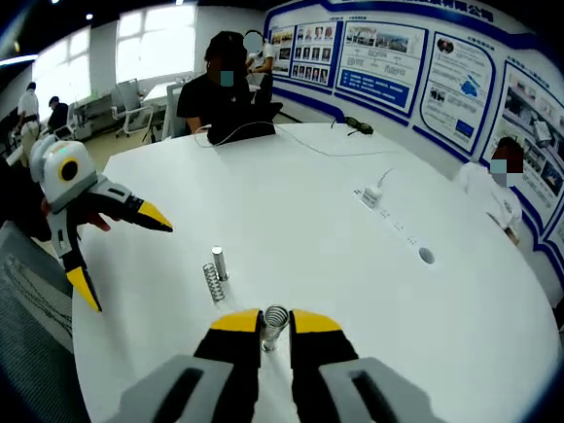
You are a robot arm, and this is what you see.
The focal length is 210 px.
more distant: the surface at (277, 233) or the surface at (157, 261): the surface at (277, 233)
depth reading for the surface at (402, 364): 16.9 cm
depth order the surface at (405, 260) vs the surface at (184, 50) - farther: the surface at (184, 50)
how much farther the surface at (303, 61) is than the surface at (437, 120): 130.2 cm
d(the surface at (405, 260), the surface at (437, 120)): 193.2 cm
